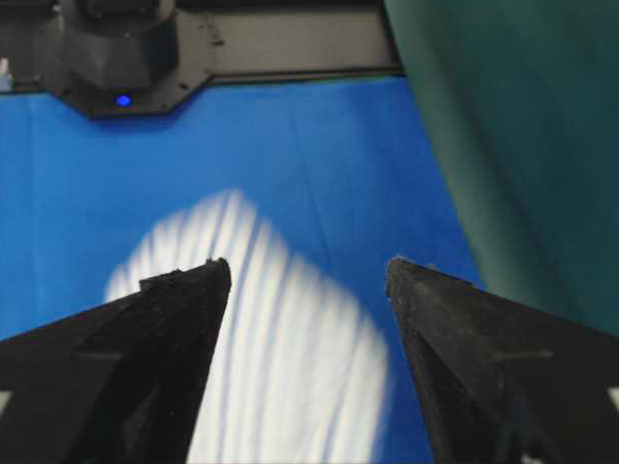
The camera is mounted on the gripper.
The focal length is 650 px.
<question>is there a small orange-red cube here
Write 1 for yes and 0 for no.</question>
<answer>0</answer>
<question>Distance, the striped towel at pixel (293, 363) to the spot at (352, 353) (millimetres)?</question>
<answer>54 mm.</answer>
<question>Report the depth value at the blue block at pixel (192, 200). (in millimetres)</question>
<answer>I'd need a view that shows the blue block, and this one doesn't.</answer>
